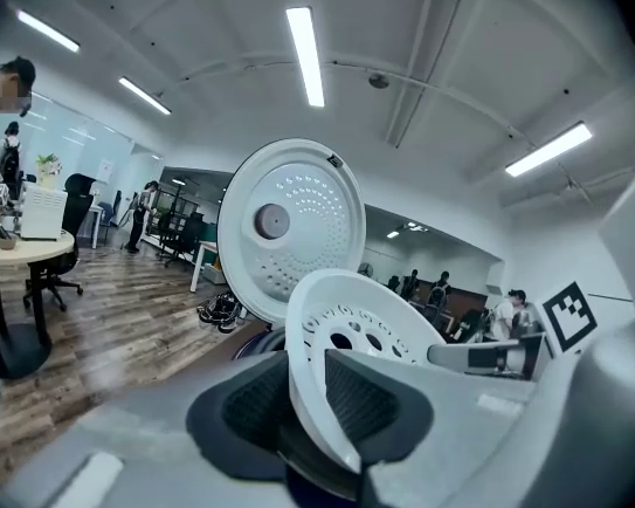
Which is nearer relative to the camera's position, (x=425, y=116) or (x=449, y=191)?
(x=425, y=116)

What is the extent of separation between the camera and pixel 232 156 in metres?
3.15

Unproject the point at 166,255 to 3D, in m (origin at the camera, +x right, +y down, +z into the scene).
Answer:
(-3.165, 0.006, 2.979)

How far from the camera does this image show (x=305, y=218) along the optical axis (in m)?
0.25

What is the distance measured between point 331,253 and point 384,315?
0.428 feet

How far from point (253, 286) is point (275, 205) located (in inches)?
3.94

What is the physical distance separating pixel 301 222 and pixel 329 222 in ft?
0.19

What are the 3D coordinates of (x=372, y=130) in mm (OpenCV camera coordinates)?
(985, -2167, 2713)

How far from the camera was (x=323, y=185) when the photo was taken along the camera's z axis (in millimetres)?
260

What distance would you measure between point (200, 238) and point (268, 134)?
2440mm

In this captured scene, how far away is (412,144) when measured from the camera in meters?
2.60

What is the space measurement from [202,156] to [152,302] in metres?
3.41

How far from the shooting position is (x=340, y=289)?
202 mm

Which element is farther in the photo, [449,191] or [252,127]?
[252,127]

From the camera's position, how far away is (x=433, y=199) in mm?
2658

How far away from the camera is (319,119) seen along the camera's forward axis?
2.85 meters

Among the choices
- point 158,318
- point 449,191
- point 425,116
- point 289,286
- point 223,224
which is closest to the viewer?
point 223,224

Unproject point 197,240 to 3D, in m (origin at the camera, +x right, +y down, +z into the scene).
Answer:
(-2.280, -0.276, 2.920)

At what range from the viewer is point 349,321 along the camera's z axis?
7.57 inches

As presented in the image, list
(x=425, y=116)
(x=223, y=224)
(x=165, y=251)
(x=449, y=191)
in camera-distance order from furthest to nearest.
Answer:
(x=165, y=251) → (x=449, y=191) → (x=425, y=116) → (x=223, y=224)

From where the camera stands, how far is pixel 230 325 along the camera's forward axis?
1.69m

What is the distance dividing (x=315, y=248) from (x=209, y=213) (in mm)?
6157

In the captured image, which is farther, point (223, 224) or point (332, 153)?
point (332, 153)
